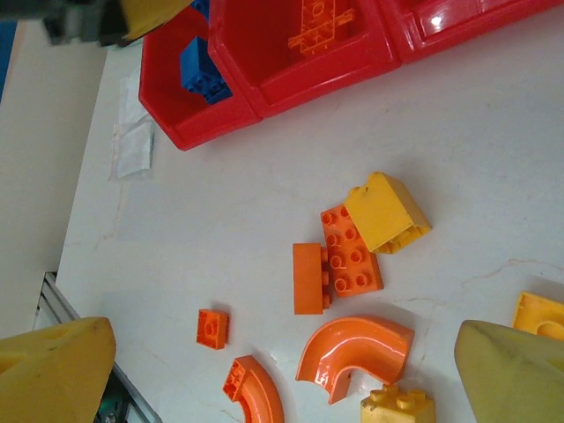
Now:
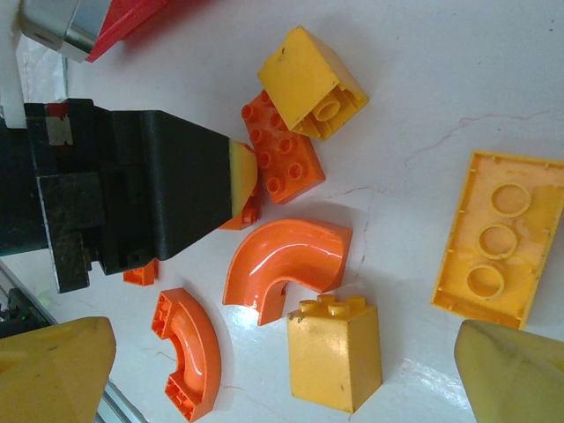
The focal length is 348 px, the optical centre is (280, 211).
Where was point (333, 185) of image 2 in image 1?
[398, 292]
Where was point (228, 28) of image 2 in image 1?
[310, 145]
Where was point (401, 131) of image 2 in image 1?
[459, 259]
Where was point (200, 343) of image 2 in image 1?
[269, 410]
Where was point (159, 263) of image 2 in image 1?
[230, 329]
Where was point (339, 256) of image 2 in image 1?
[403, 355]
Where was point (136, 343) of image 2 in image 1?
[200, 399]
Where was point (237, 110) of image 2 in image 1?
[316, 213]
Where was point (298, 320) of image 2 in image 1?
[370, 408]
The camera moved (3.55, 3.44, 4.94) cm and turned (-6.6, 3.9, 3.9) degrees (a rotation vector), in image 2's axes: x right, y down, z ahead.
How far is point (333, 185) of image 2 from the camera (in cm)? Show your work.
Same point in image 1: (398, 292)
Lens distortion: small
With the camera's turn undone = (398, 292) rotated by (6.6, -3.9, -3.9) degrees = (374, 242)
Shift in y = 242 - 185 = 57 px
Pixels from centre = 242 - 211 = 31 px
Depth = (focal length * move down - pixels from centre * move ahead) / shift = (348 * 3.44 - 31 * 4.94) / 57 = (1197.12 - 153.14) / 57 = 1043.98 / 57 = 18.3 cm
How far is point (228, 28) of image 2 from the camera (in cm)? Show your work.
Same point in image 1: (310, 145)
Lens distortion: small
With the camera's turn undone = (310, 145) rotated by (6.6, -3.9, -3.9) degrees = (281, 101)
Shift in y = 101 - 28 = 73 px
Pixels from centre = 101 - 211 = -110 px
Depth = (focal length * move down - pixels from centre * move ahead) / shift = (348 * 3.44 - (-110) * 4.94) / 73 = (1197.12 - (-543.4)) / 73 = 1740.52 / 73 = 23.8 cm
